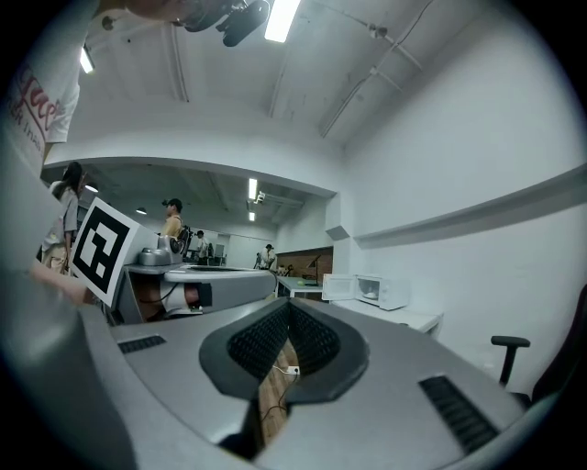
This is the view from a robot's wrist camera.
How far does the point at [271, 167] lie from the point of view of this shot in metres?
About 1.75 m
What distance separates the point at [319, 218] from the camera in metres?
About 3.03 m
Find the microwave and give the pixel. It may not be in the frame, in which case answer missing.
[383, 292]
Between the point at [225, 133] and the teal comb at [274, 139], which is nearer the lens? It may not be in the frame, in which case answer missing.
missing
